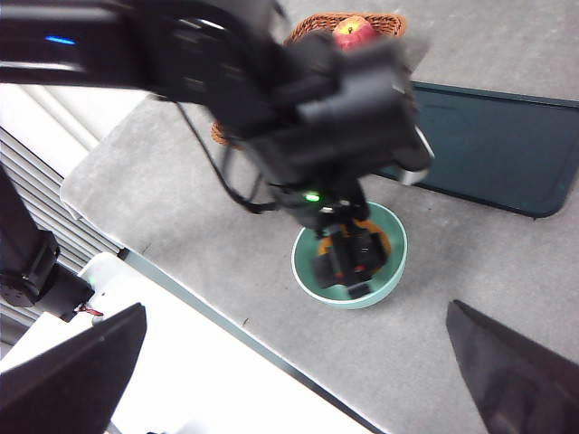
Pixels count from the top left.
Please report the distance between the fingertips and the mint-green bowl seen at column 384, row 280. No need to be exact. around 28 cm
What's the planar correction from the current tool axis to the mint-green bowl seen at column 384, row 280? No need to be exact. 8 cm to the right; 13 cm down
